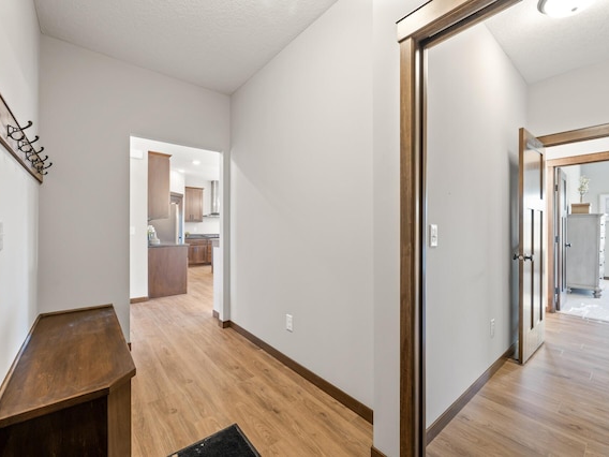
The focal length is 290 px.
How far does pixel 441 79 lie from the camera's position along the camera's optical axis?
5.38 ft

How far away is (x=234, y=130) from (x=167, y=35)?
3.63ft

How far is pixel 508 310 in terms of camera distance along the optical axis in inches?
96.9

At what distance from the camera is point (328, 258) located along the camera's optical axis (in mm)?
2069

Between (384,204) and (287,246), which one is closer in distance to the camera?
(384,204)

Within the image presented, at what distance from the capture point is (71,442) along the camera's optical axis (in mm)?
1180

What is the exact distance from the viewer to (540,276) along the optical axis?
2655 mm

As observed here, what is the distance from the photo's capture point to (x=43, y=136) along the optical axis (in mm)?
2419

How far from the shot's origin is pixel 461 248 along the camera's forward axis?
1.79m

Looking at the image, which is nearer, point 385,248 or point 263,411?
point 385,248

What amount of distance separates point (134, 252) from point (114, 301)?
217cm

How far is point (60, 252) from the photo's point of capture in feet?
8.19

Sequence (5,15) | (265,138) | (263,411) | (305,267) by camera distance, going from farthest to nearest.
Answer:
(265,138), (305,267), (263,411), (5,15)

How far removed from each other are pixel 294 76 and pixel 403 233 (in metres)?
1.79

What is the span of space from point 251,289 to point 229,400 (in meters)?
1.16

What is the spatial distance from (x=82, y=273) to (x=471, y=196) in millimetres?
3185

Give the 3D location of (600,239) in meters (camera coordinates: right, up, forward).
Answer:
(4.11, -0.15, 3.87)

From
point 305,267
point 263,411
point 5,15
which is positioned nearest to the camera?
point 5,15

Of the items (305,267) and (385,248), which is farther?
(305,267)

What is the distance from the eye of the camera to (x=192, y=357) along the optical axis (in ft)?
8.65

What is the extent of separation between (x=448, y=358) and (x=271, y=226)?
1724 millimetres

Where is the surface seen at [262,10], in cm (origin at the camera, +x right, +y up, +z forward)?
(-30, 156, 208)

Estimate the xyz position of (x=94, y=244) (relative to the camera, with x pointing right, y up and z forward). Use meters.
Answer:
(-1.87, -0.14, 2.66)
